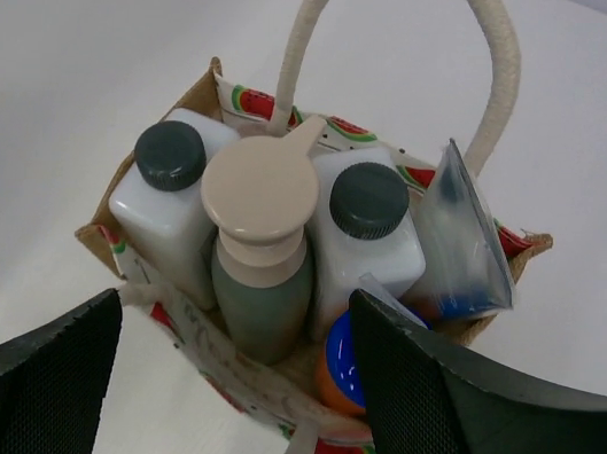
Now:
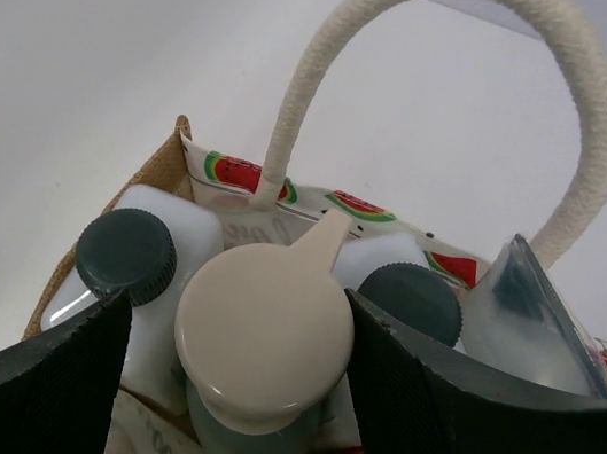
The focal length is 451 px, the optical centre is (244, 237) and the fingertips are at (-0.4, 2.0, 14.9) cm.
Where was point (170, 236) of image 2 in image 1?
[202, 141]
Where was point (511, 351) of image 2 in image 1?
[447, 229]
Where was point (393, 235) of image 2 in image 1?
[371, 149]
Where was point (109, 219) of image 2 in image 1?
[159, 127]
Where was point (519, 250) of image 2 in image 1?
[451, 150]
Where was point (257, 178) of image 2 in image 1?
[272, 107]
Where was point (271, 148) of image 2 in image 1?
[280, 80]
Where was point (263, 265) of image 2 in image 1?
[261, 148]
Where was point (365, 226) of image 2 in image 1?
[354, 146]
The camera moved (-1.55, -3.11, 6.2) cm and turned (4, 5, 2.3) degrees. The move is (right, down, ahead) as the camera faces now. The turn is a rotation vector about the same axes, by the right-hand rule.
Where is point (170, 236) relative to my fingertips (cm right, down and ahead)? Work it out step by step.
In image 1: (202, 141)
Lens distortion: small
Without the rotation = (202, 141) rotated by (-4, -5, -2.3) degrees = (159, 175)
Shift in y = 175 - 236 = -61 px
Pixels from centre = 175 - 237 = -62 px
Depth = (focal length * move down - pixels from centre * move ahead) / shift = (451 * (-3.11) - (-62) * 6.2) / (-61) = (-1402.61 - (-384.4)) / (-61) = -1018.21 / (-61) = 16.7 cm
Right of the camera = (x - centre x) * depth / focal length = (170 - 244) * 16.7 / 451 = -2.7 cm
Down from the camera = (y - centre y) * depth / focal length = (236 - 237) * 16.7 / 451 = 0.0 cm
From the fingertips = (right, down, depth) - fingertips = (-2.7, 0.0, 16.7) - (-0.4, 2.0, 14.9) = (-2.3, -2.0, 1.8) cm
Between the fingers? no
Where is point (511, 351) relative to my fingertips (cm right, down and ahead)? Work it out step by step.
In image 1: (447, 229)
Lens distortion: small
Without the rotation = (447, 229) rotated by (-4, -5, -2.3) degrees = (402, 253)
Shift in x = 402 - 511 = -109 px
Pixels from centre = 402 - 244 = 158 px
Depth = (focal length * move right - pixels from centre * move ahead) / shift = (451 * (-1.55) - 158 * 6.2) / (-109) = (-699.05 - 979.6) / (-109) = -1678.65 / (-109) = 15.4 cm
Right of the camera = (x - centre x) * depth / focal length = (511 - 244) * 15.4 / 451 = 9.1 cm
Down from the camera = (y - centre y) * depth / focal length = (351 - 237) * 15.4 / 451 = 3.9 cm
From the fingertips = (right, down, depth) - fingertips = (9.1, 3.9, 15.4) - (-0.4, 2.0, 14.9) = (9.5, 1.9, 0.5) cm
Between the fingers? no
